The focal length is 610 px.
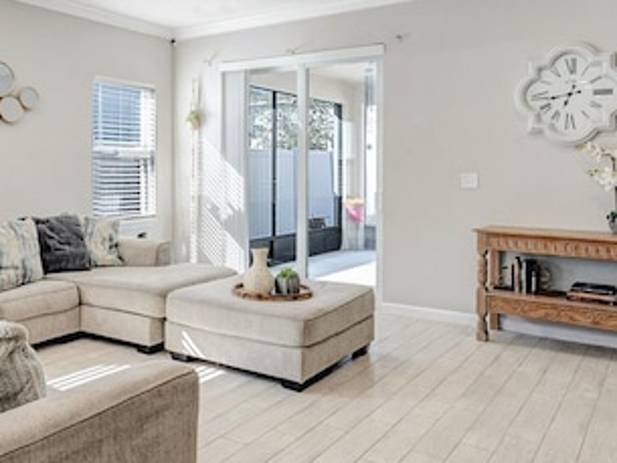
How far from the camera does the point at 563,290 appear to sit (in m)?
4.74

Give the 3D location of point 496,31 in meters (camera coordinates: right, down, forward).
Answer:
(1.45, -1.58, 4.84)

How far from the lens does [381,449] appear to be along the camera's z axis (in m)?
2.95

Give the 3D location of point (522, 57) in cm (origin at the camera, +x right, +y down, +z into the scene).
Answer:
(161, -134, 478)

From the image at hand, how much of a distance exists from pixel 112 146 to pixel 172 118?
92 cm

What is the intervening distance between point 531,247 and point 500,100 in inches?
47.0

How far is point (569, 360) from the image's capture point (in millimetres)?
4399

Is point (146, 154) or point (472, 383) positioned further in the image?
point (146, 154)

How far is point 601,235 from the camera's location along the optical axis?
4.37m

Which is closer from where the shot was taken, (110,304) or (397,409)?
(397,409)

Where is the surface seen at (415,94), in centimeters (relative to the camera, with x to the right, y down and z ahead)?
(88, -117, 520)

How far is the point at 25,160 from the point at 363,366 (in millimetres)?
3223

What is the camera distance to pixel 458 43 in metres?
4.99

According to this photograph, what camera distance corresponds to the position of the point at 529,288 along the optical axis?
4.65 metres

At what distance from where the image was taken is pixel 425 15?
5087mm

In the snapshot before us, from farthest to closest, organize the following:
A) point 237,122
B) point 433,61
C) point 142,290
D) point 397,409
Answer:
1. point 237,122
2. point 433,61
3. point 142,290
4. point 397,409

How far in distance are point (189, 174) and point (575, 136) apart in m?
3.69

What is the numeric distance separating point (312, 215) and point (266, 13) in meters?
2.04

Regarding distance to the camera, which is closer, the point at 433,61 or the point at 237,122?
the point at 433,61

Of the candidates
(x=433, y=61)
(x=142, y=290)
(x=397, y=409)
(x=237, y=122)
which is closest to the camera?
(x=397, y=409)

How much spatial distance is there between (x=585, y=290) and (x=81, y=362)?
337 cm

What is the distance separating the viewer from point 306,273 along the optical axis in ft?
20.1

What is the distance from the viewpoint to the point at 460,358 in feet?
14.2
